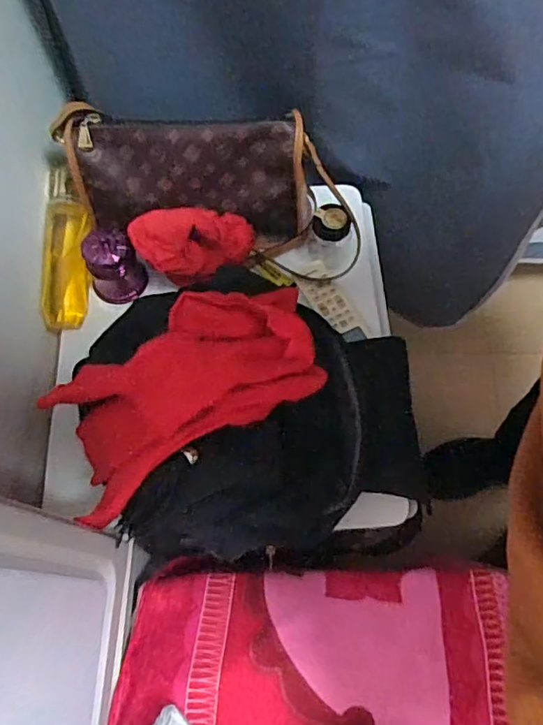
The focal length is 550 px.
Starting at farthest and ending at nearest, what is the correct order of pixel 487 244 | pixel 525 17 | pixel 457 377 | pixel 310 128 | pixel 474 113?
pixel 457 377 > pixel 487 244 > pixel 310 128 > pixel 474 113 > pixel 525 17

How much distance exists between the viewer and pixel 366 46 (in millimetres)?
559

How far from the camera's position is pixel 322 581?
537mm

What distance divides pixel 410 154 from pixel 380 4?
0.202 m

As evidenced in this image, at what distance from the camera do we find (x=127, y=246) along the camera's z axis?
64.4cm

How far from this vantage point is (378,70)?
1.919 ft

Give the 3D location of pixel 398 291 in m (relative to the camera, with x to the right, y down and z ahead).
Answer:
(0.211, -0.118, 0.924)

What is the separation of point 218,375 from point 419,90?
38.9cm

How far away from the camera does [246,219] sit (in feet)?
2.225

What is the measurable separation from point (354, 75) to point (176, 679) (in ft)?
2.032

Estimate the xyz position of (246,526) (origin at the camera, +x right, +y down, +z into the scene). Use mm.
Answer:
(-22, 143, 481)

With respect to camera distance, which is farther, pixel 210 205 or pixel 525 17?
pixel 210 205

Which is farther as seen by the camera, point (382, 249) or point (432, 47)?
point (382, 249)

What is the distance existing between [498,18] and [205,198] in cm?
34.4

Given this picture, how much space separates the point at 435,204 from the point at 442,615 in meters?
0.507

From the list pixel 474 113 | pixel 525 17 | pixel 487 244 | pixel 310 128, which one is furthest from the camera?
pixel 487 244

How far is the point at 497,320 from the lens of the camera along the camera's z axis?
1144 mm

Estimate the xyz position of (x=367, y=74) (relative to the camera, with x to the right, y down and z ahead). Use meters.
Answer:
(0.103, -0.309, 0.595)

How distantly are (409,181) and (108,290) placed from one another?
0.412 metres

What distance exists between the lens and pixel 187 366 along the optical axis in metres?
0.454

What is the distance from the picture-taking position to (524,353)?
3.751ft

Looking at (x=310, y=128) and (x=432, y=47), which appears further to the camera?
(x=310, y=128)

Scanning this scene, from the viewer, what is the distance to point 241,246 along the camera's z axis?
653 millimetres
